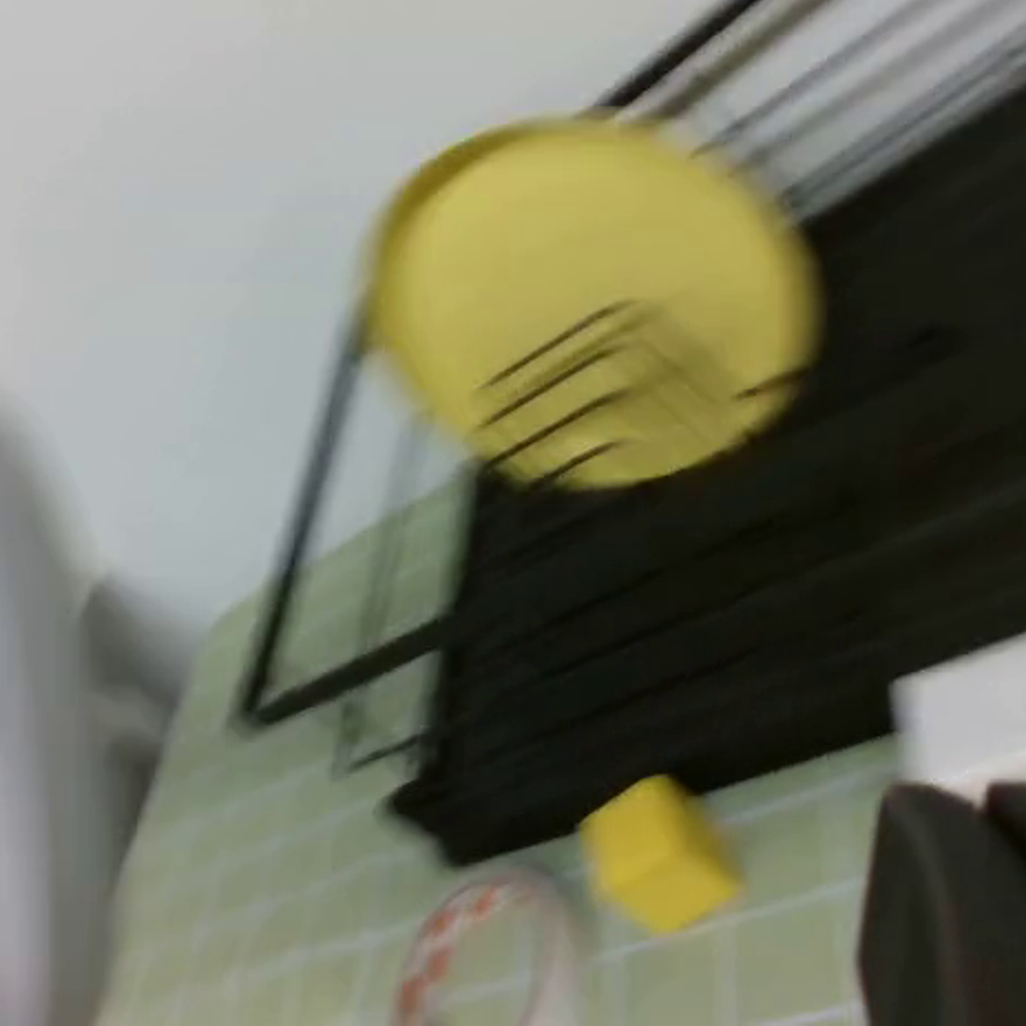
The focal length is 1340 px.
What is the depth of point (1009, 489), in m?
0.454
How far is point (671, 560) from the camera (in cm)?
57.3
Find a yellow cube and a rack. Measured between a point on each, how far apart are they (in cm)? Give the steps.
Yellow cube: at (657, 852), depth ≈ 47.6 cm
Rack: at (792, 587), depth ≈ 50.4 cm
Difference across the image ≈ 10.8 cm
Depth difference = 50.4 − 47.6 = 2.8 cm
Distance = √(difference across the image² + depth difference²) = √(10.8² + 2.8²) = 11.2 cm
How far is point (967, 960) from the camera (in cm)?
8.9
